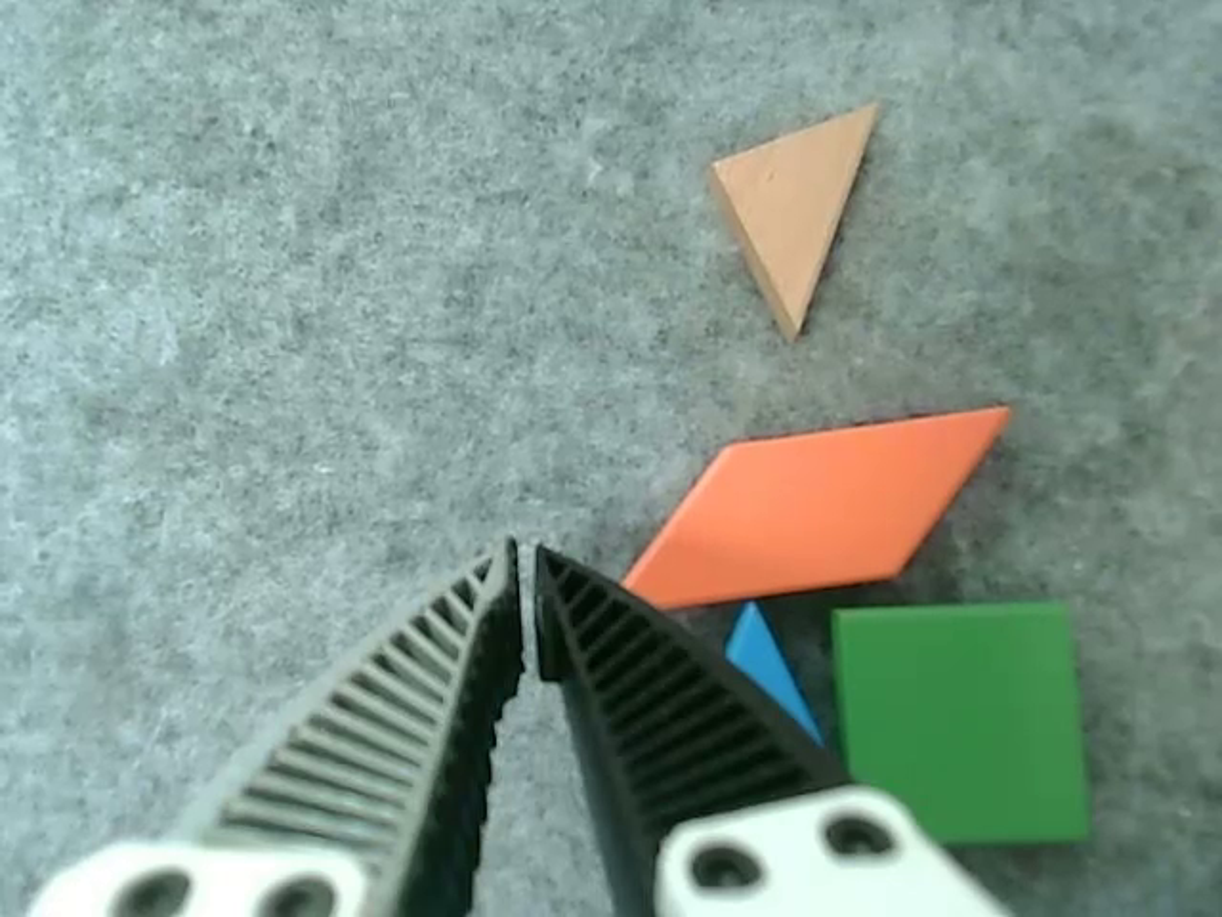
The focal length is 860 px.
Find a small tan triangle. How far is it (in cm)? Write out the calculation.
Location: (783, 190)
Edges: (712, 178), (836, 223)
Size in the image = √((836 − 712)² + (223 − 178)²) = 132 px
Physical size ≈ 2.4 cm
Depth = focal length × physical size ÷ size in the image = 860 × 2.4 ÷ 132 = 15.6 cm
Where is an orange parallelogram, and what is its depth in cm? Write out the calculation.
Location: (808, 511)
Edges: (808, 435), (829, 586)
Size in the image = √((829 − 808)² + (586 − 435)²) = 152 px
Physical size ≈ 2.4 cm
Depth = focal length × physical size ÷ size in the image = 860 × 2.4 ÷ 152 = 13.6 cm
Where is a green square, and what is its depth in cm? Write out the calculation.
Location: (961, 721)
Edges: (843, 729), (1079, 720)
Size in the image = √((1079 − 843)² + (729 − 720)²) = 236 px
Physical size ≈ 3.6 cm
Depth = focal length × physical size ÷ size in the image = 860 × 3.6 ÷ 236 = 13.1 cm
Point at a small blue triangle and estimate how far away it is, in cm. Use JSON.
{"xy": [753, 650], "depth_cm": 13.5}
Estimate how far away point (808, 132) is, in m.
0.159
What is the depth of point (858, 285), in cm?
15.5
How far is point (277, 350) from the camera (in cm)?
16.1
